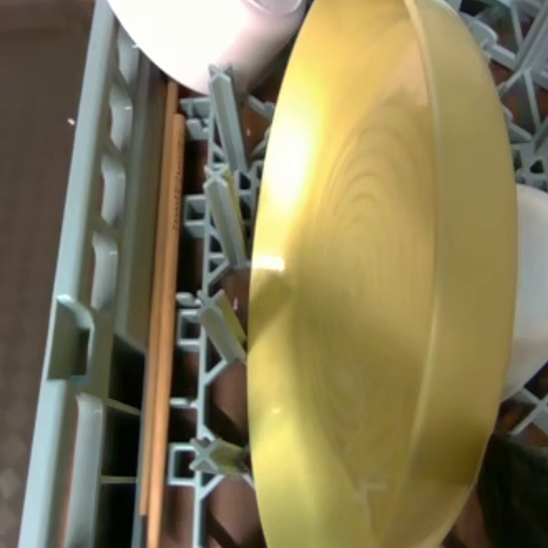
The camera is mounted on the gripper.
- the wooden chopstick at (161, 407) horizontal offset from tool tip: Left by 0.02 meters.
- TCP to the wooden chopstick at (161, 407) along tool axis: 0.14 meters.
